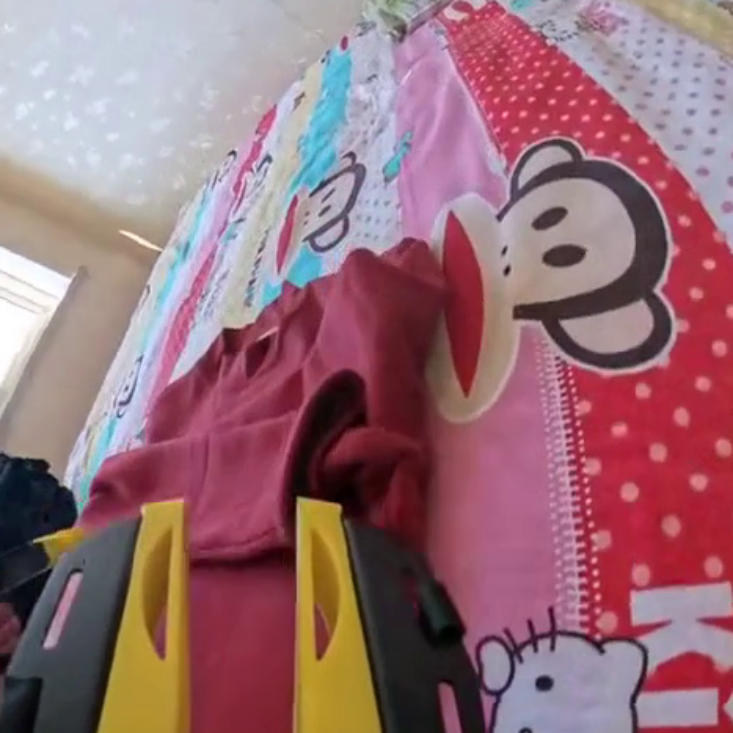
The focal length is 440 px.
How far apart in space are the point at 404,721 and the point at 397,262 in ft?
1.024

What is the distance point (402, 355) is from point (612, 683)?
0.205m

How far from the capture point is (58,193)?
5.785 ft

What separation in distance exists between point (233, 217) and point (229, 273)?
328 mm

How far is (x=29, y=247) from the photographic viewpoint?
5.598 feet

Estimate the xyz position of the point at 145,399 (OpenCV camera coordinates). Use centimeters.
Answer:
(-44.5, 4.9, 82.2)

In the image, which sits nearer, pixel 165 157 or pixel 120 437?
pixel 120 437

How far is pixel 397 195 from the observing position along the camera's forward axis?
48.7cm

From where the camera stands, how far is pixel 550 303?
10.29 inches

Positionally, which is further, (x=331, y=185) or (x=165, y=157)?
(x=165, y=157)

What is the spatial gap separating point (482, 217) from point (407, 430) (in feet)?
0.660

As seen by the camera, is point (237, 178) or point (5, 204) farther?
point (5, 204)

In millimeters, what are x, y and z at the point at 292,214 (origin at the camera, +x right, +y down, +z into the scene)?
(-103, -242, 692)

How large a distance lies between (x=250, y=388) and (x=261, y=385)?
20mm

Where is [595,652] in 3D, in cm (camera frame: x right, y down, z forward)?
(9.5, 9.5, 13.5)

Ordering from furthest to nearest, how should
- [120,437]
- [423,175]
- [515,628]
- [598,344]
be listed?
[120,437], [423,175], [598,344], [515,628]

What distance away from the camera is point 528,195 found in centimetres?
32.7

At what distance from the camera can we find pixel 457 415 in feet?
0.852

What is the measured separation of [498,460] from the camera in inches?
8.75

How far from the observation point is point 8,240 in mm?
1644

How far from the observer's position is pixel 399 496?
22.2cm

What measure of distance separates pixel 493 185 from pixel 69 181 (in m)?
2.089

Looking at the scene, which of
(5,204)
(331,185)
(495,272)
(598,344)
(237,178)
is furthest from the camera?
(5,204)
